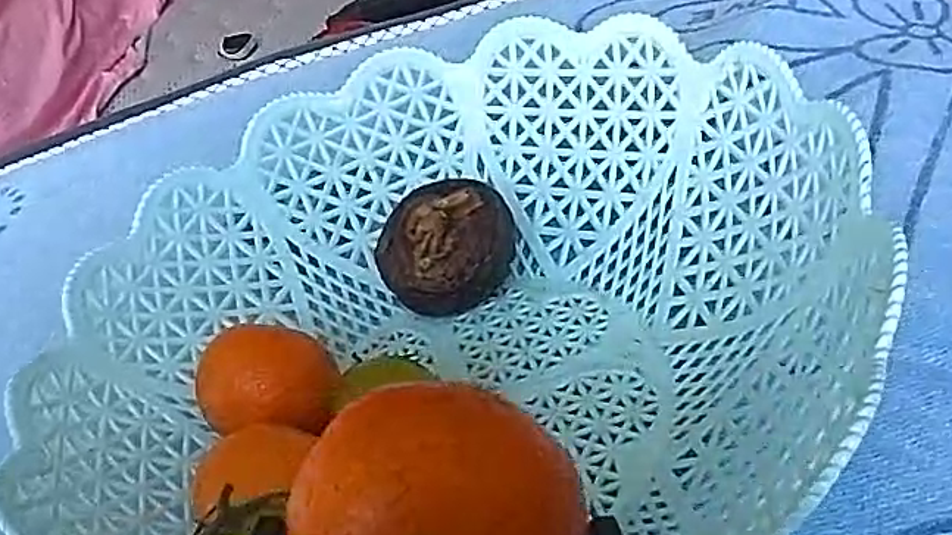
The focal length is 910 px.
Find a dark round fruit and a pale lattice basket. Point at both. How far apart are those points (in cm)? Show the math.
Dark round fruit: pixel (450, 240), depth ~ 25.3 cm
Pale lattice basket: pixel (696, 313), depth ~ 22.7 cm
Gap across the image ~ 6.6 cm
Depth gap = 25.3 - 22.7 = 2.6 cm
Distance = sqrt(gap across the image**2 + depth gap**2) = sqrt(6.6**2 + 2.6**2) = 7.1 cm
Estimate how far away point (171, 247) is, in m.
0.271
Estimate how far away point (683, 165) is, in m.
0.240
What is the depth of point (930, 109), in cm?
27.4
